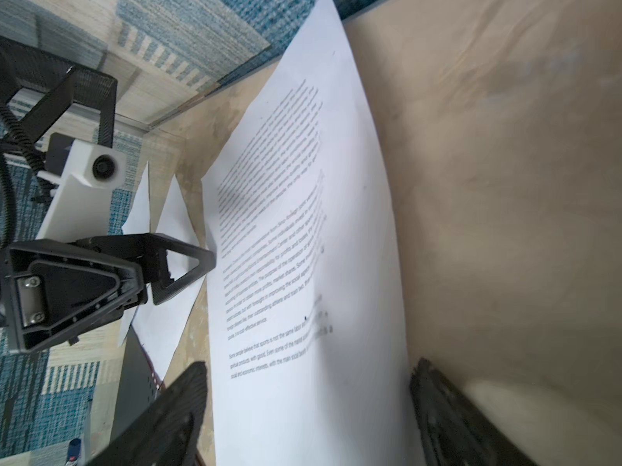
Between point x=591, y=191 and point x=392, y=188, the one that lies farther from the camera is point x=392, y=188.
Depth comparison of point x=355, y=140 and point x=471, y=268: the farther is point x=355, y=140.
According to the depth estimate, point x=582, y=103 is 3.1 inches from the camera.
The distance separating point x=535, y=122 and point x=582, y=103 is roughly 0.4 inches.
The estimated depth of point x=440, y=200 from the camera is 4.1 inches.
